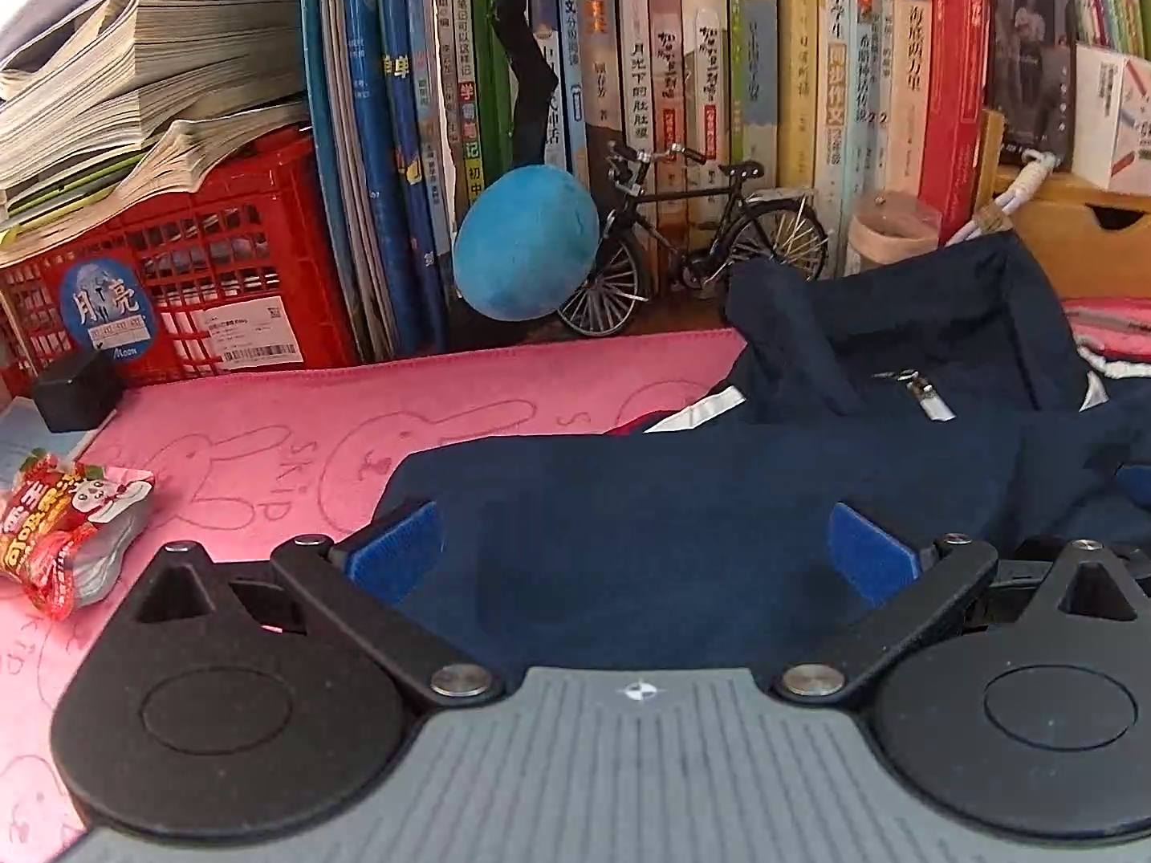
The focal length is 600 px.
Query: The blue plush ball is where the red crate at (242,239) has to end up. Which way does it move, left or right?
Result: right
Query: Work out the camera-relative left/right, up/down and forward/back move that takes the red crate at (242,239) to the spot where the model bicycle at (778,229) is. Report lengths in centimeters. A rough figure will do.
Result: right 28, up 1 and forward 7
Query: Is the blue plush ball too broad to fit between fingers with a 11 centimeters opening? (Y/N)
Result: N
